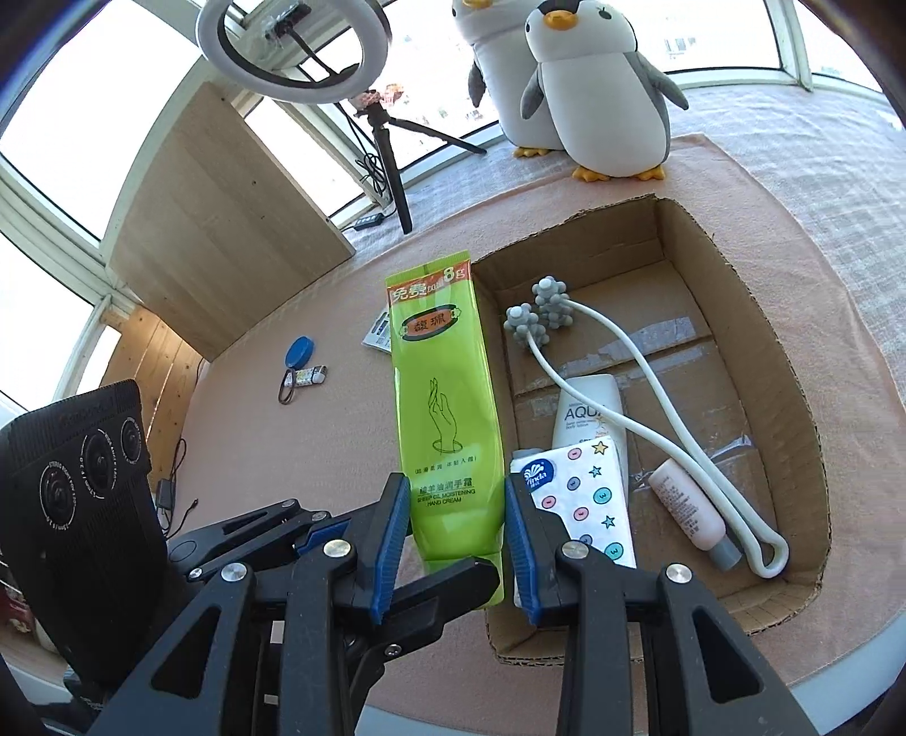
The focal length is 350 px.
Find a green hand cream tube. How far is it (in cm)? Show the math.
Location: (448, 408)
Edge pixels: (397, 424), (496, 409)
Apparent size = √((496 - 397)² + (424 - 409)²) = 100 px
Physical size ≈ 4.0 cm
Depth = focal length · physical size / apparent size = 350 · 4.0 / 100 = 14.0 cm
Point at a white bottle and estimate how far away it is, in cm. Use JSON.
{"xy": [586, 413], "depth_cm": 19.6}
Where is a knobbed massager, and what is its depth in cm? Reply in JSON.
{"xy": [555, 294], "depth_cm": 21.6}
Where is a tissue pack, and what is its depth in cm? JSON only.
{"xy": [583, 497], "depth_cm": 13.9}
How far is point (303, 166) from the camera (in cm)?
48.7
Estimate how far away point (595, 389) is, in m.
0.203
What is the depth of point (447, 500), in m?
0.120
